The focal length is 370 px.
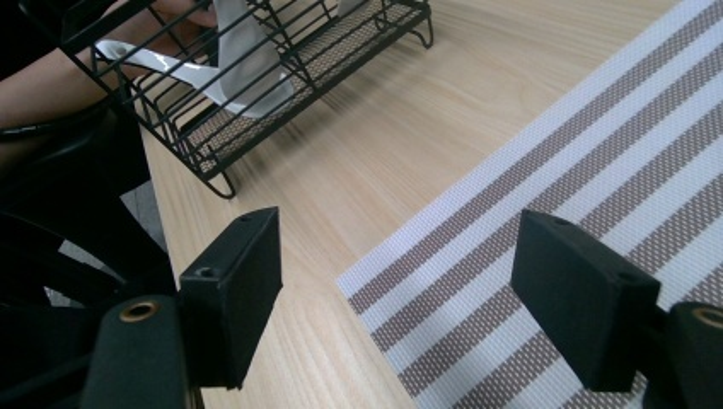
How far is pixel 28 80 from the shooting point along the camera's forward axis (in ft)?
1.125

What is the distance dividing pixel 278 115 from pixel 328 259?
0.109 m

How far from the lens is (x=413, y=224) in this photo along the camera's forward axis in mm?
200

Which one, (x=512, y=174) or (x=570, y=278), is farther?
(x=512, y=174)

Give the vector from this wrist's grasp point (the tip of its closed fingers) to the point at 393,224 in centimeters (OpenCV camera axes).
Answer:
(0.9, 0.4, 9.3)

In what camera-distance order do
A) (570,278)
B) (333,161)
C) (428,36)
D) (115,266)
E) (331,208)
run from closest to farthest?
1. (570,278)
2. (331,208)
3. (333,161)
4. (428,36)
5. (115,266)

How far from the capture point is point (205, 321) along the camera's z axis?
67mm

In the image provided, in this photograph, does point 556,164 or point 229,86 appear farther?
point 229,86

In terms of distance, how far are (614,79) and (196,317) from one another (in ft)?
0.783

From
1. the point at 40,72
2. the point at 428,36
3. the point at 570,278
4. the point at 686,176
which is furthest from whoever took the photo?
the point at 40,72

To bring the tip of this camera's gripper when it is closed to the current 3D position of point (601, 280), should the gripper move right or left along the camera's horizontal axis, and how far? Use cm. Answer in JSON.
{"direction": "right", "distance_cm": 3.6}

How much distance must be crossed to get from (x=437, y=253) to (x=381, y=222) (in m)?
0.039

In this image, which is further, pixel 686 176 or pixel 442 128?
pixel 442 128

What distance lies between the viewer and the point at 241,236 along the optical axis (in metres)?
0.084

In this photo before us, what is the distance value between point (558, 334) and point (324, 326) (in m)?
0.123

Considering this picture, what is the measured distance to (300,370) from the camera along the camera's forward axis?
176mm

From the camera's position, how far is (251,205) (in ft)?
0.855

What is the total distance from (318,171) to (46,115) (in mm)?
295

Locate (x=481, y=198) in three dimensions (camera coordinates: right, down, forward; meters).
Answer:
(0.063, -0.003, 0.194)

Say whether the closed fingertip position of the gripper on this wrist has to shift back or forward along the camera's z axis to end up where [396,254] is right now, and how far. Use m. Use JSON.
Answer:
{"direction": "forward", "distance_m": 0.081}

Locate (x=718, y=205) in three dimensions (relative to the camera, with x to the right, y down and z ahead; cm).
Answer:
(14.5, 0.0, 15.0)

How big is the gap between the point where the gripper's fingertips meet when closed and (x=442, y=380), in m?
0.080

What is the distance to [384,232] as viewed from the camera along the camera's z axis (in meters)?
0.205

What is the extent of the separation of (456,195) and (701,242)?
102 millimetres

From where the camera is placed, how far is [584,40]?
232mm

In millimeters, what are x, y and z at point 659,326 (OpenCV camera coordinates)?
(55, 22, 67)

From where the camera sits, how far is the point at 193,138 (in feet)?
1.036
